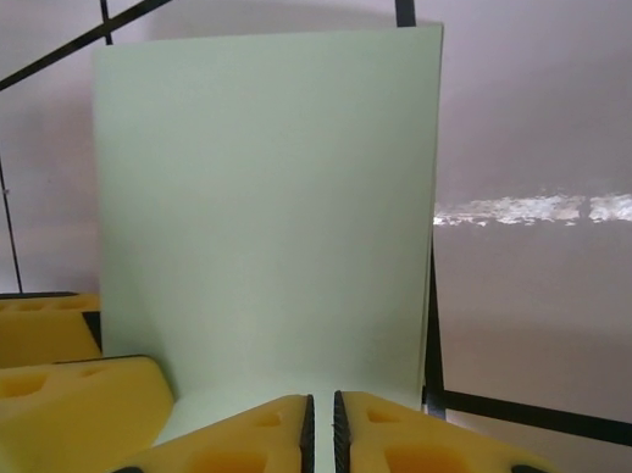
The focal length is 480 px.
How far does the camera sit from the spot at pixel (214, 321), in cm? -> 11.4 cm, roughly.
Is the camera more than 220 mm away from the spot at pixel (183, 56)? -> no
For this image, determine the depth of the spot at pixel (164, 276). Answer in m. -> That's 0.116 m.
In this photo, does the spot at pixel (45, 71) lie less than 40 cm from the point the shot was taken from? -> yes
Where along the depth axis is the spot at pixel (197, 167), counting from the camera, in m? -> Maybe 0.109 m.
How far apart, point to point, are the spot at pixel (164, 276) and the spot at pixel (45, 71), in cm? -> Approximately 11.1 cm.
